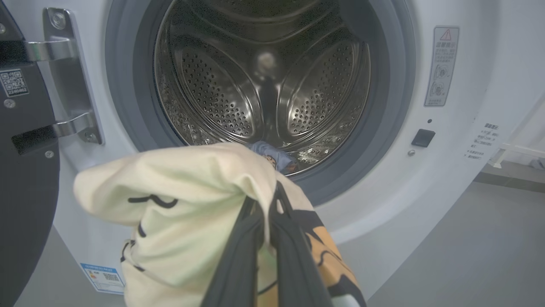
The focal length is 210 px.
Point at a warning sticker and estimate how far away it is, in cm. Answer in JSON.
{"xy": [443, 64], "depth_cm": 20.8}
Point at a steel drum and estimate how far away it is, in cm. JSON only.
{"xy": [264, 76], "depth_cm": 48.8}
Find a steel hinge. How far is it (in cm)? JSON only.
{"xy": [64, 76], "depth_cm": 19.9}
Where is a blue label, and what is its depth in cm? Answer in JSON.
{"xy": [102, 273], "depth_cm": 37.2}
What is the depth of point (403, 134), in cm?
25.3
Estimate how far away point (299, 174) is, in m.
0.348
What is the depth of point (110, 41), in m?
0.191
